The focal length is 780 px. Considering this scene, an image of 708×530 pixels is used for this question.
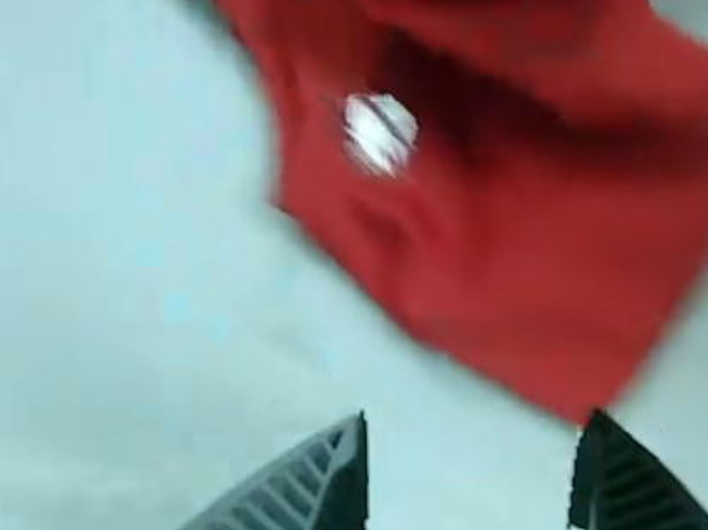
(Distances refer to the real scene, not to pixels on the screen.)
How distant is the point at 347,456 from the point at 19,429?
0.240 metres

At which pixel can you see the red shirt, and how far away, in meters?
(496, 174), 0.255 meters

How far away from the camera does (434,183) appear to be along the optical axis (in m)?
0.259

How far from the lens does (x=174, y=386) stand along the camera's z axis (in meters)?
0.294

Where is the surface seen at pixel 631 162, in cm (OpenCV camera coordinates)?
(8.7, -3.2, 24.0)

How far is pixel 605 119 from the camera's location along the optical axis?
0.777ft

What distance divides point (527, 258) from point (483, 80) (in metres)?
0.059

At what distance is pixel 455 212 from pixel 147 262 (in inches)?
4.56

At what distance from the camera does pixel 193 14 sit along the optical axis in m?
0.279

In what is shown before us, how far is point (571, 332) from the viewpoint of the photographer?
0.250 meters

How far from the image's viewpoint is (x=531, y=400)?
0.256m

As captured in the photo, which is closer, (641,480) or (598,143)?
(641,480)

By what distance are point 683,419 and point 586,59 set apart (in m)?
0.119

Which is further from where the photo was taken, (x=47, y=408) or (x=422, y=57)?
(x=47, y=408)

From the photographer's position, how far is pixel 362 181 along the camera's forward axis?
0.867ft

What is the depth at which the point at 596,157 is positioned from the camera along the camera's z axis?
0.243 meters

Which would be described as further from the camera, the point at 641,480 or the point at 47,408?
the point at 47,408

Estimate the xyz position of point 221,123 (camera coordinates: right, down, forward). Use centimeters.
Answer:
(-4.6, -5.0, 28.0)
